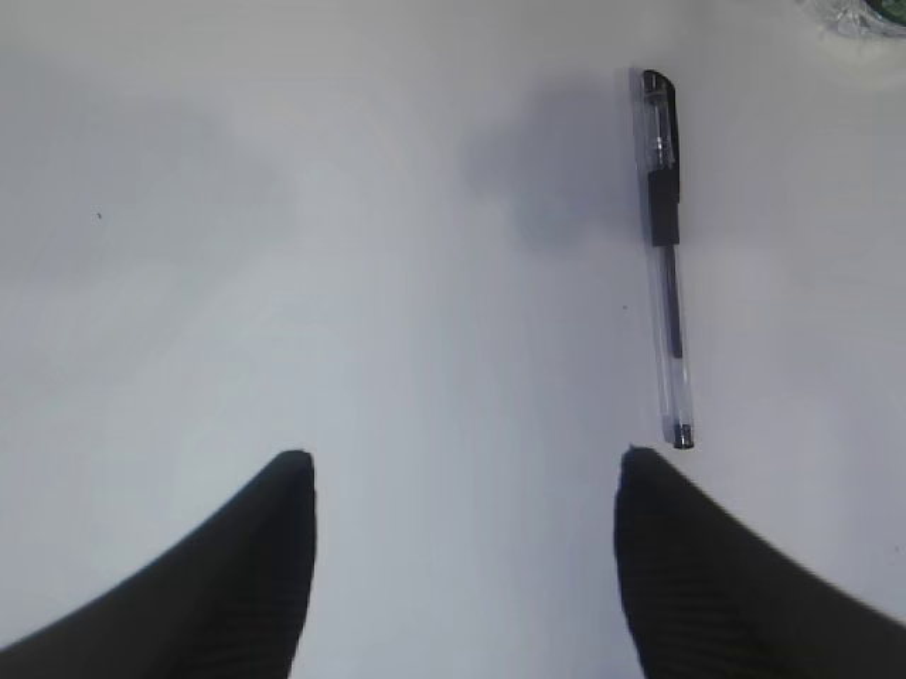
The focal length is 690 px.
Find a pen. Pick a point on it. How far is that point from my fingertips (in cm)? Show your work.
Where the fingertips would meet: pixel (466, 500), depth ≈ 12.0 cm
Pen: pixel (658, 95), depth ≈ 27.3 cm
Ahead = object depth - fingertip depth = 27.3 - 12.0 = 15.3 cm
Right of the fingertips ≈ 7.8 cm
Down from the fingertips ≈ -11.8 cm
Total distance = sqrt(ahead^2 + right^2 + down^2) = sqrt(15.3^2 + 7.8^2 + (-11.8)^2) = 20.8 cm
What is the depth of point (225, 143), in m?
0.27
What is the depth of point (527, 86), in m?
0.28
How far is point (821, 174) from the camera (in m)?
0.28
